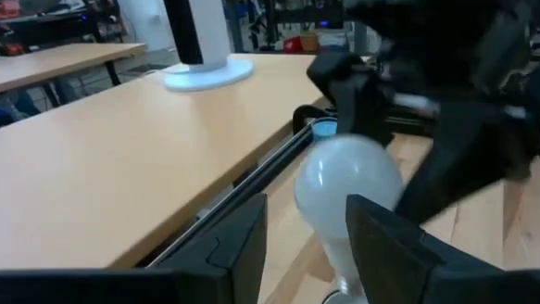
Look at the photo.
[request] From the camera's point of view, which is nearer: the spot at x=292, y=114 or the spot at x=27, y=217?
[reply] I'd say the spot at x=27, y=217.
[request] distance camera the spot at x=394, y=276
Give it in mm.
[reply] Maybe 70 mm.
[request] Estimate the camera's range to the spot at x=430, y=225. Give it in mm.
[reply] It's roughly 333 mm from the lens.
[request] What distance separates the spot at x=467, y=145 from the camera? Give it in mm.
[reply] Looks like 136 mm.
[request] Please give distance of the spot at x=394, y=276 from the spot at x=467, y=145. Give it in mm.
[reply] It's about 97 mm.
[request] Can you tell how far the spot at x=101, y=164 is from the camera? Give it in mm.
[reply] Depth: 559 mm.
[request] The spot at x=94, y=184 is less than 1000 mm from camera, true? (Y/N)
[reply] Y
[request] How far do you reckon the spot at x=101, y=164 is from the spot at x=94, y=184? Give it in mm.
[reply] I get 70 mm.
